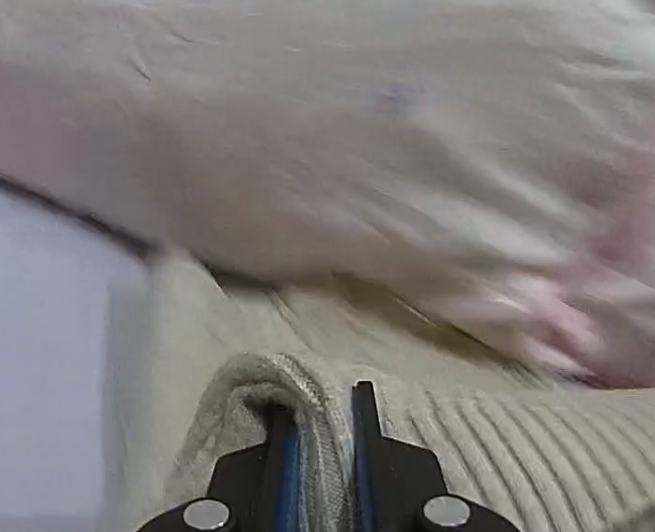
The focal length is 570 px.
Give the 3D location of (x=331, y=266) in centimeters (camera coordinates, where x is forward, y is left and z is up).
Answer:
(27.9, -0.2, 0.0)

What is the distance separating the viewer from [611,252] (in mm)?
415

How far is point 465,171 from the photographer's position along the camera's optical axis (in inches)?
10.97

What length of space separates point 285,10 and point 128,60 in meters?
0.067

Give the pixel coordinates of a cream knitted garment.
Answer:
(573, 444)

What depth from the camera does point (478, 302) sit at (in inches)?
12.70

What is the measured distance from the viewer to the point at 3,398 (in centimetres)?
16.9

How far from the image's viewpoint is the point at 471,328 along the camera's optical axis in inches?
13.05

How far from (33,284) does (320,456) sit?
161mm

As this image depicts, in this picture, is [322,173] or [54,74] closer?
[54,74]

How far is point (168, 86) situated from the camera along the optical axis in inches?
8.53

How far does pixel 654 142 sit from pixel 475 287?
0.180 metres

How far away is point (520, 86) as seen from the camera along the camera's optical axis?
0.881 ft

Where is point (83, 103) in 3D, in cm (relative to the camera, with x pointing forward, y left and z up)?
(21.3, 10.0, 6.6)

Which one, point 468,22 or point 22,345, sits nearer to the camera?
point 22,345

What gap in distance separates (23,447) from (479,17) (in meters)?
0.259

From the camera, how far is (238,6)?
21.3 cm

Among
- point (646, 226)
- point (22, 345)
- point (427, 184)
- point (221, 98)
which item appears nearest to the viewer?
point (22, 345)

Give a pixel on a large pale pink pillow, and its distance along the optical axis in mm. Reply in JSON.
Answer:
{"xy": [312, 53], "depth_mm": 228}
